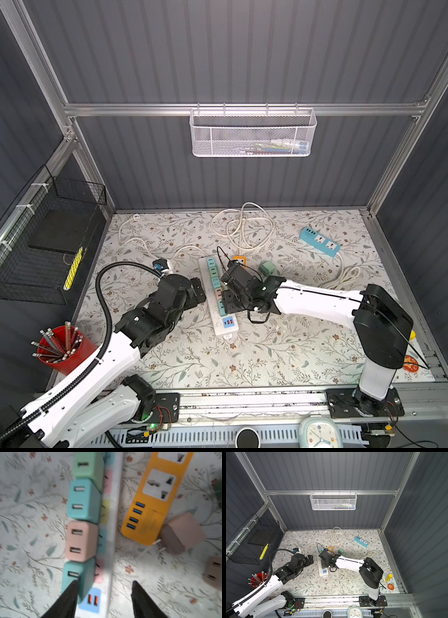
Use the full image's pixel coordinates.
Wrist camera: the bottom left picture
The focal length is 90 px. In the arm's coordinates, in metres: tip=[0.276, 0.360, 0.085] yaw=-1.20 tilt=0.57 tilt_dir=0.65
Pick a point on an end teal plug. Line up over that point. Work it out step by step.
End teal plug: at (72, 568)
Where the gripper would land: (111, 573)
Gap right in the image ≈ -0.037 m
Gap up in the image ≈ 0.015 m
Image right, in the arm's axes = (cos(yaw), sin(yaw)) = (cos(-1.20), sin(-1.20)) = (0.362, -0.932)
Image up, in the arm's axes = (-sin(yaw), cos(yaw)) = (0.932, 0.362)
Move = gap right × image right + gap up × image up = -0.037 × (0.362, -0.932) + 0.015 × (0.932, 0.362) = (0.001, 0.040) m
Target = tip + move = (0.276, 0.360) + (0.001, 0.040) = (0.277, 0.400) m
Length of the move = √(0.001² + 0.040²) = 0.040 m
Lined up to begin with (within 0.02 m)? 0.040 ≥ 0.02, so no
